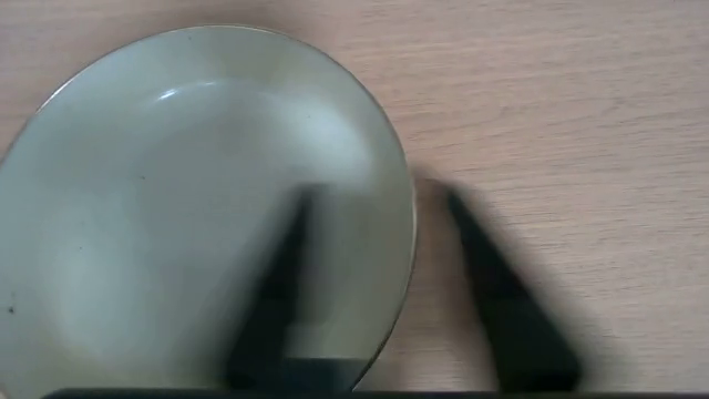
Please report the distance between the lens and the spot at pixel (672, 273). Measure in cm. 14.5 centimeters.
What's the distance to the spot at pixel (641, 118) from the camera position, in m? 0.166 meters.
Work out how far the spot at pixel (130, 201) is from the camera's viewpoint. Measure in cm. 14.3 centimeters.
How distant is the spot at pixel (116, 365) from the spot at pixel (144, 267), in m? 0.035 meters.
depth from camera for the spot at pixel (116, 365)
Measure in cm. 12.7 centimeters.
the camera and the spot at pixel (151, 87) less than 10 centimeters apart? No.
